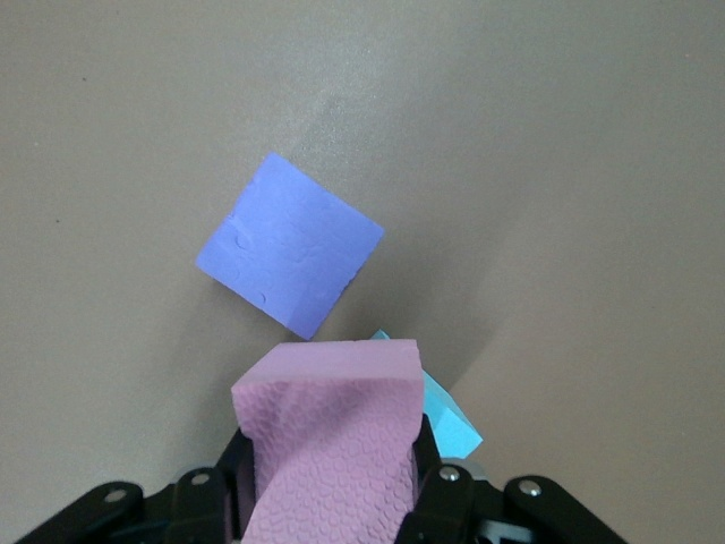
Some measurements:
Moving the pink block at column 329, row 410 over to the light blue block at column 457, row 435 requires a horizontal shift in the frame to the right.
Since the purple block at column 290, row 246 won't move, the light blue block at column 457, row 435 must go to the left in the image to meet it.
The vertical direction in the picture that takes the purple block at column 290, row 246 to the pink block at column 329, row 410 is down.
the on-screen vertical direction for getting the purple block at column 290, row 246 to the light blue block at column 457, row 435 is down
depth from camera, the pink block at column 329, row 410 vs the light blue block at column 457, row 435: closer
